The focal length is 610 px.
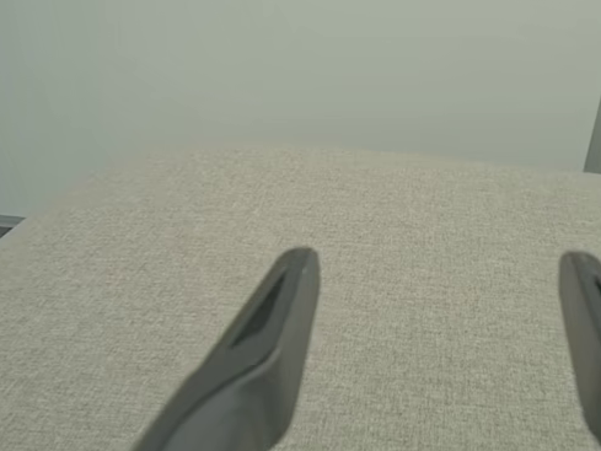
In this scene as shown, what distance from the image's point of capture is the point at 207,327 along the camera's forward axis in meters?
0.306

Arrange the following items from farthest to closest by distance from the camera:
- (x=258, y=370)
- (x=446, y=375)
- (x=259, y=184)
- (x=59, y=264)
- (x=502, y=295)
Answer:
(x=259, y=184) → (x=59, y=264) → (x=502, y=295) → (x=446, y=375) → (x=258, y=370)

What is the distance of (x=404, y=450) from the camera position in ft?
0.769

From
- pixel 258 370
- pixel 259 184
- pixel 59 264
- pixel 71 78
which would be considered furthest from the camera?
pixel 71 78

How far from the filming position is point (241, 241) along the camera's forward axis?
1.225 ft

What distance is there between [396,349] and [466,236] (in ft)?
0.376

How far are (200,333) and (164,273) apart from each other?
0.059 metres

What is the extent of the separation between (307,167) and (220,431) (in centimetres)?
40.7

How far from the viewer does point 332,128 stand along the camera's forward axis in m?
0.820

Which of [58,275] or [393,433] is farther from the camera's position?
[58,275]

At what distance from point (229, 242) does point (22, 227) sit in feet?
0.502

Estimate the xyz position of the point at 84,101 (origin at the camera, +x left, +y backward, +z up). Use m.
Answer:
(0.287, -0.882, 0.168)

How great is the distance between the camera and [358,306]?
310mm

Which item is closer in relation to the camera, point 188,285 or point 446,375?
point 446,375

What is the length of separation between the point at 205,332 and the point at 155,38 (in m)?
0.606

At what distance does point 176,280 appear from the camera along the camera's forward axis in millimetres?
342

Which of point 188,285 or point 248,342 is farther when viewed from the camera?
point 188,285

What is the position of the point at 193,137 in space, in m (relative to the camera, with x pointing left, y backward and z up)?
(0.143, -0.870, 0.122)

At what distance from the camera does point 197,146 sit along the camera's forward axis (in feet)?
1.756

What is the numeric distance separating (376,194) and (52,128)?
64.1 centimetres

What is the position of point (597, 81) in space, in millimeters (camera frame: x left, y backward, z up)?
(-373, -706, 184)

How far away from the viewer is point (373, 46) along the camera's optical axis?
0.754 m

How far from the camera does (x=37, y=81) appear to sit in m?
0.883
